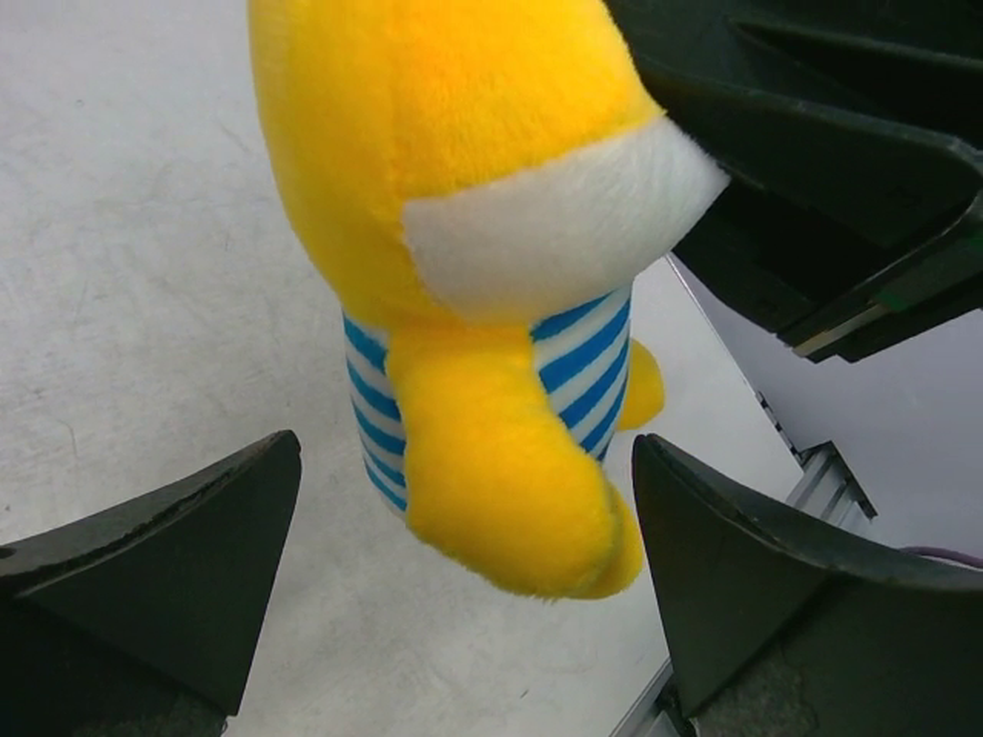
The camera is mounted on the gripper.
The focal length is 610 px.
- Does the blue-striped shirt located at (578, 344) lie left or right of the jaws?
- Right, judging by the image.
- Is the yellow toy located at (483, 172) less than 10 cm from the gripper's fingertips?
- yes
